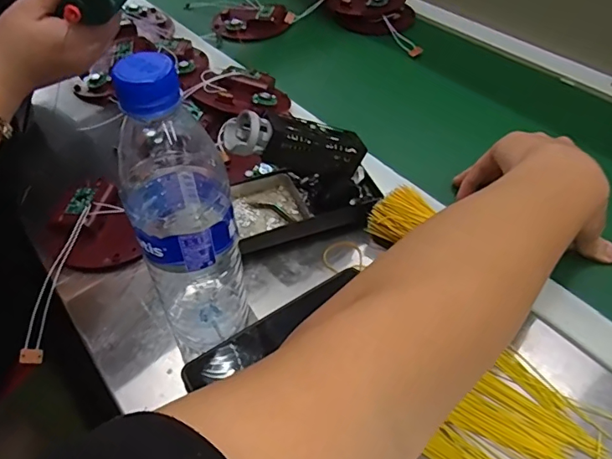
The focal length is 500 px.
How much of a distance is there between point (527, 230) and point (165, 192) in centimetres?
22.4

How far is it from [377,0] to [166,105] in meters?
0.613

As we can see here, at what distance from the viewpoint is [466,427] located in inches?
13.50

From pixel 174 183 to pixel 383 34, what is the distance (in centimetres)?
52.9

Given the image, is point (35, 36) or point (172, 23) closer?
point (35, 36)

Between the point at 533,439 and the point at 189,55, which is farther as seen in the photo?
the point at 189,55

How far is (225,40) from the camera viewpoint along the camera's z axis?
0.749 metres

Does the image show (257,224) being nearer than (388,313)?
No

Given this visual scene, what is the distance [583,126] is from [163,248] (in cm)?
59.4

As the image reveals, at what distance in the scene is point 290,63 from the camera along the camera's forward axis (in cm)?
76.9

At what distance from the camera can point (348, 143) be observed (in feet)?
1.458

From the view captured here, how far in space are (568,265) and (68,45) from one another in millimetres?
473

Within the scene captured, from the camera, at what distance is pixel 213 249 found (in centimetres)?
31.0

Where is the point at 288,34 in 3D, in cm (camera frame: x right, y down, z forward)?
(-2.8, -30.1, 76.7)

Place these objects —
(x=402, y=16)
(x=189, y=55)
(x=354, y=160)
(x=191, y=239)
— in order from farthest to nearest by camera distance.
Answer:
(x=402, y=16), (x=189, y=55), (x=354, y=160), (x=191, y=239)

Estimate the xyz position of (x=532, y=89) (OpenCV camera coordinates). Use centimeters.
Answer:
(30.4, -18.9, 68.2)

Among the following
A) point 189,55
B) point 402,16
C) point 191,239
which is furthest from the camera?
point 402,16

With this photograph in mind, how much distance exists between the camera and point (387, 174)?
0.526 metres

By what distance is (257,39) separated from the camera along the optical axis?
764mm

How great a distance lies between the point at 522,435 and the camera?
33.6 cm

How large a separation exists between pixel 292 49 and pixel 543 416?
0.612m

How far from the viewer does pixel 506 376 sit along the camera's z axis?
14.38 inches

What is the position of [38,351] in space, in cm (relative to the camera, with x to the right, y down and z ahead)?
(-23.5, 10.7, 42.4)
